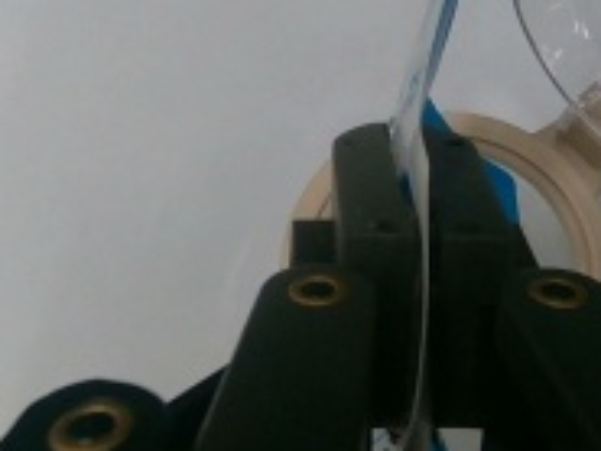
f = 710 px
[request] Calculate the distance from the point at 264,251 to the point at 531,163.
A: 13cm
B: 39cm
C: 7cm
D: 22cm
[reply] A
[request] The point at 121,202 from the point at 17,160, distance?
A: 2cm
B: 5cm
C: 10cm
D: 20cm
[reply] B
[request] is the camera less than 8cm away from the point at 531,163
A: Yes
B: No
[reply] B
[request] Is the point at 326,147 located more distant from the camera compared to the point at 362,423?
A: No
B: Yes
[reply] B
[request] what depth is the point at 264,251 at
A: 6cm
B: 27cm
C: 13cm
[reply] B
